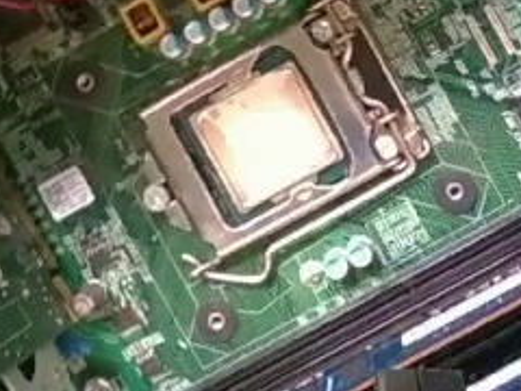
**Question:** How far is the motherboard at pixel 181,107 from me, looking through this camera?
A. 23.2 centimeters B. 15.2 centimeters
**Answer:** A

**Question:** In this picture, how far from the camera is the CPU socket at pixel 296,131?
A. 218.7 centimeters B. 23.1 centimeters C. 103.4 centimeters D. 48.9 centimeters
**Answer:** B

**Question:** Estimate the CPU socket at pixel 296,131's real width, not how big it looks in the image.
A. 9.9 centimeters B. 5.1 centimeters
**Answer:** B

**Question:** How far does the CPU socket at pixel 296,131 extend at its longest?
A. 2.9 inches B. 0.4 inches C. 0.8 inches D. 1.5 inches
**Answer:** A

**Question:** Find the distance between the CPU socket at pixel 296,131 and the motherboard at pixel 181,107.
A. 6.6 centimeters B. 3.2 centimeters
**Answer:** B

